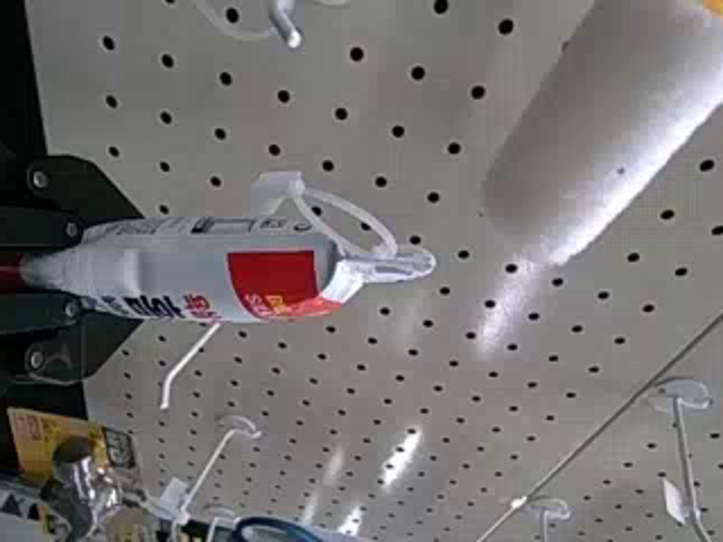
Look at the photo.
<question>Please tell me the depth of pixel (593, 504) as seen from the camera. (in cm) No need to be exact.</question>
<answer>Estimated at 43 centimetres.</answer>
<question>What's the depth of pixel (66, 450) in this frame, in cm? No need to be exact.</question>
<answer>Roughly 32 centimetres from the viewpoint.</answer>
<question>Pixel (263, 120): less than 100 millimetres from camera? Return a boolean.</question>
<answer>False</answer>
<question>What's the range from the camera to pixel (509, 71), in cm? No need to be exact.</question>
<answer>Depth: 23 centimetres.</answer>
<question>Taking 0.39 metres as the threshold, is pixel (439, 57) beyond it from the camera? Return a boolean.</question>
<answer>False</answer>
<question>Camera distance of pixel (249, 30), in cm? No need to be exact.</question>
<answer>Estimated at 24 centimetres.</answer>
